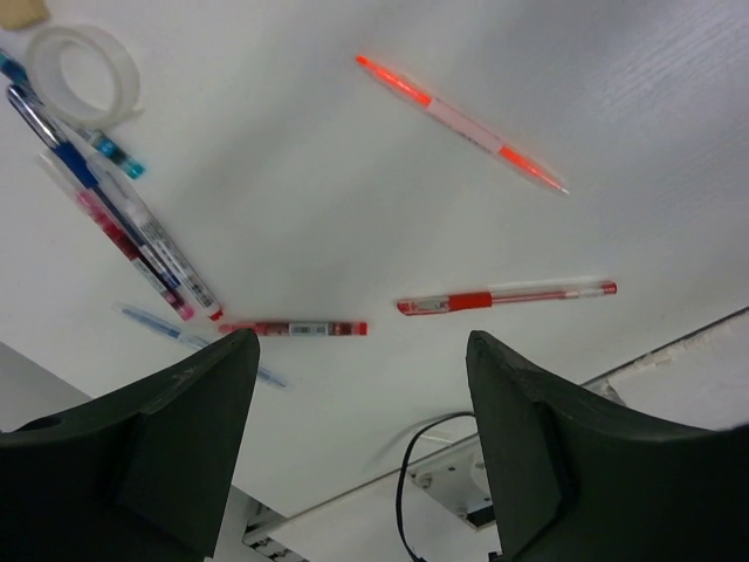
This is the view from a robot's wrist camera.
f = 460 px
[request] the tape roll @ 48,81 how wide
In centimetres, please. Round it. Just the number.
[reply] 6
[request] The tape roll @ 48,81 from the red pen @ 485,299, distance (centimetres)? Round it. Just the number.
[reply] 30
